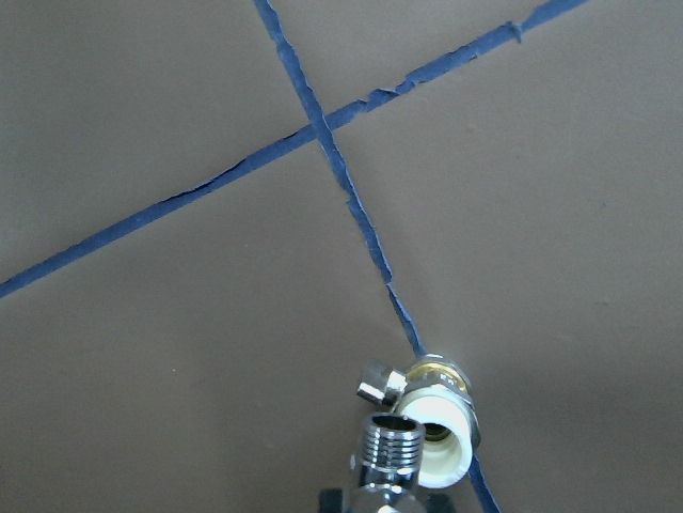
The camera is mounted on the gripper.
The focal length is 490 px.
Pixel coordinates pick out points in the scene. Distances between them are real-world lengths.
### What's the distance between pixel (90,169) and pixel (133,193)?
3.6 centimetres

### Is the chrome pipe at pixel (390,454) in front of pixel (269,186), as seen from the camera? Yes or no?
Yes

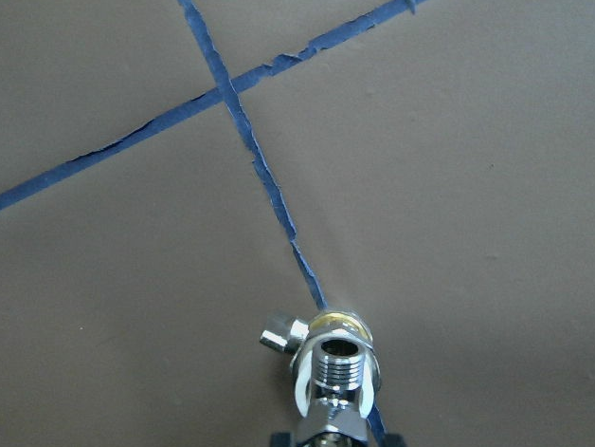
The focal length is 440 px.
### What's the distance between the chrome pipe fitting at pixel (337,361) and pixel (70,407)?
22.1 centimetres

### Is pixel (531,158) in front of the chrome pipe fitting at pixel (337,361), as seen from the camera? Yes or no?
No

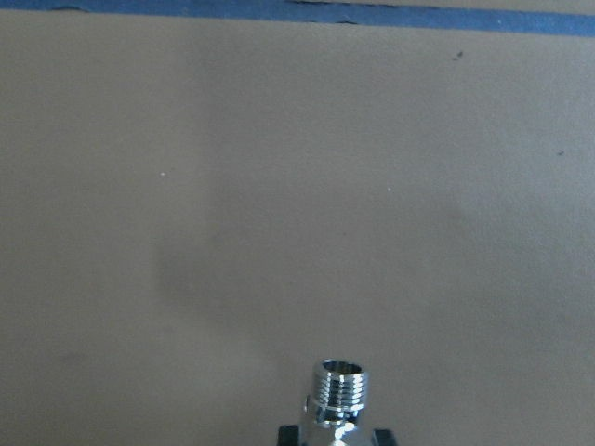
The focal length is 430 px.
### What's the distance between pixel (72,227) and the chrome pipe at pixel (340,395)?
14.8 centimetres

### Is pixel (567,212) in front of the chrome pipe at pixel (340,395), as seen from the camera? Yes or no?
No

